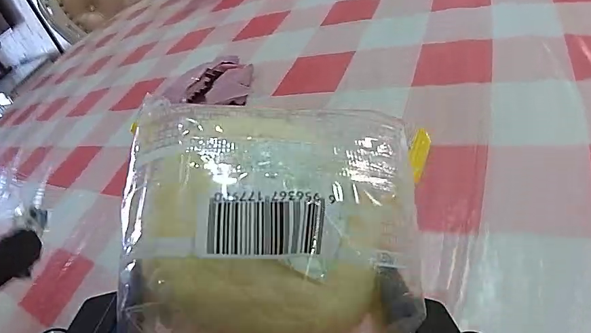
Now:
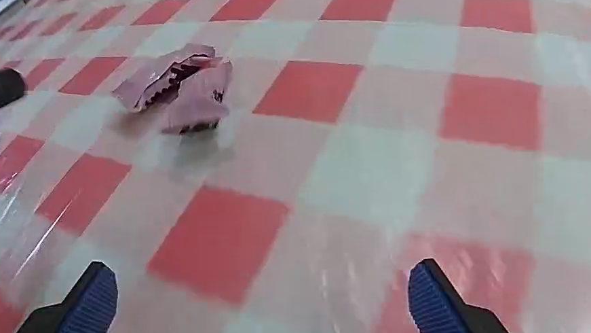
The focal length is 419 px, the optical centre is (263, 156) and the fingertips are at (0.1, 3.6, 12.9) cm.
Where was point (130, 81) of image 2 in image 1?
[172, 87]
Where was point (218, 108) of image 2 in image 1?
[245, 93]
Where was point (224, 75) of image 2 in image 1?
[248, 74]
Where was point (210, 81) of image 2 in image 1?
[237, 77]
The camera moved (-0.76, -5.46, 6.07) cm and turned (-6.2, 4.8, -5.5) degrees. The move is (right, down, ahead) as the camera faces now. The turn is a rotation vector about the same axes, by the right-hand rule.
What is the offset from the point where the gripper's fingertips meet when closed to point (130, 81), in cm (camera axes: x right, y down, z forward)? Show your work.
In image 1: (172, 87)
Lens distortion: small
With the camera's turn undone = (172, 87) rotated by (6.2, -4.8, 5.5) degrees = (141, 27)
Parallax in y = 27 - 81 = -54 px
Pixels from centre = 27 - 156 = -129 px
Depth = (focal length · move down - pixels from centre · move ahead) / parallax = (419 · (-5.46) - (-129) · 6.07) / (-54) = (-2287.74 - (-783.03)) / (-54) = -1504.71 / (-54) = 27.9 cm
Right of the camera ≈ -9.3 cm
Down from the camera ≈ -5.2 cm
From the fingertips = (right, down, depth) - fingertips = (-9.3, -5.2, 27.9) - (0.1, 3.6, 12.9) = (-9.4, -8.8, 15.0) cm
If I closed now, would that point be between the fingertips? no
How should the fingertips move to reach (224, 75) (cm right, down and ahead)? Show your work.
In image 1: (248, 74)
Lens distortion: small
With the camera's turn undone = (248, 74) rotated by (6.2, -4.8, 5.5) degrees = (222, 22)
Parallax in y = 22 - 75 = -53 px
Pixels from centre = 22 - 156 = -134 px
Depth = (focal length · move down - pixels from centre · move ahead) / parallax = (419 · (-5.46) - (-134) · 6.07) / (-53) = (-2287.74 - (-813.38)) / (-53) = -1474.36 / (-53) = 27.8 cm
Right of the camera = (x - centre x) · depth / focal length = (224 - 263) · 27.8 / 419 = -2.6 cm
Down from the camera = (y - centre y) · depth / focal length = (75 - 156) · 27.8 / 419 = -5.4 cm
From the fingertips = (right, down, depth) - fingertips = (-2.6, -5.4, 27.8) - (0.1, 3.6, 12.9) = (-2.7, -9.0, 14.9) cm
If I closed now, would that point be between the fingertips? no
